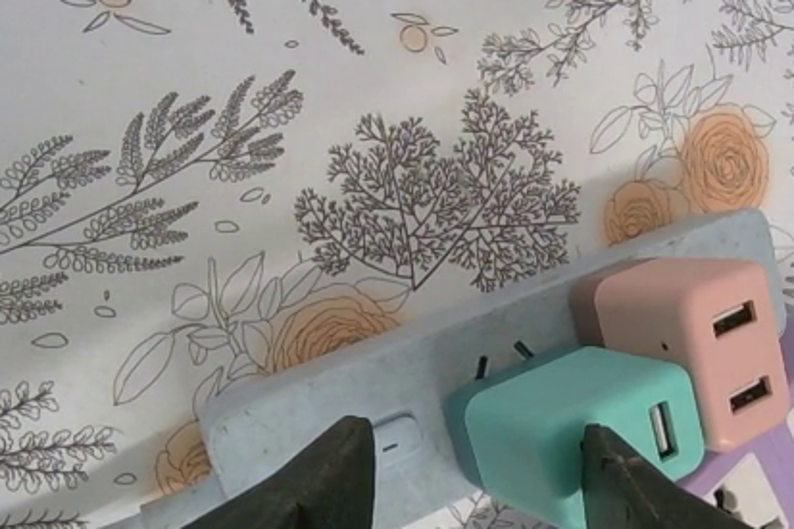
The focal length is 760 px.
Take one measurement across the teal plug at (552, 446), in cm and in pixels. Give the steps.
Physical span ≈ 5.3 cm
Edge pixels: (474, 479), (692, 389)
Span in the image = √((692 - 474)² + (479 - 389)²) = 236 px
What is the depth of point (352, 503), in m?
0.126
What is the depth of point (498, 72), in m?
0.216
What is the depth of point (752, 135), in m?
0.260
